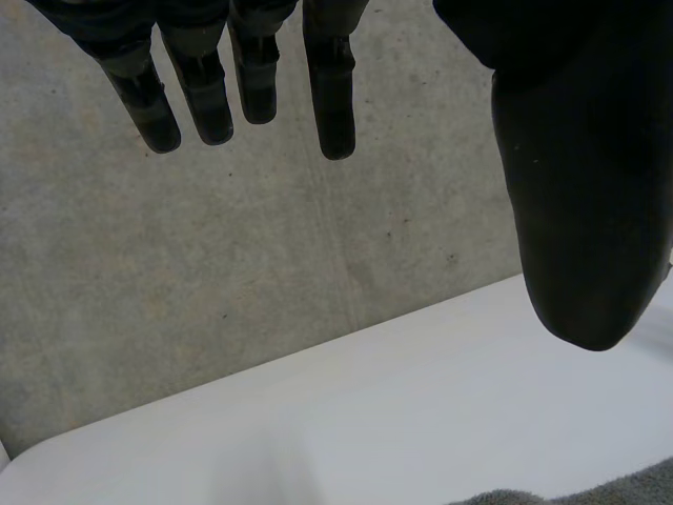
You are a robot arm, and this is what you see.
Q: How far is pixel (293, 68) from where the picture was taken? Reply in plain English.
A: Estimated at 64.6 centimetres.
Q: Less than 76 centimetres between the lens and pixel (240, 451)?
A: Yes
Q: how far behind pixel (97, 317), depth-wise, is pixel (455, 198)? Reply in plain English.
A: Close to 13.2 centimetres.
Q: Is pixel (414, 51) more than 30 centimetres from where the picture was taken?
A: Yes
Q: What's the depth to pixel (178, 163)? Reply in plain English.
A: Looks like 62.4 centimetres.
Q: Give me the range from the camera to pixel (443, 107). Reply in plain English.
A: I'd say 72.4 centimetres.
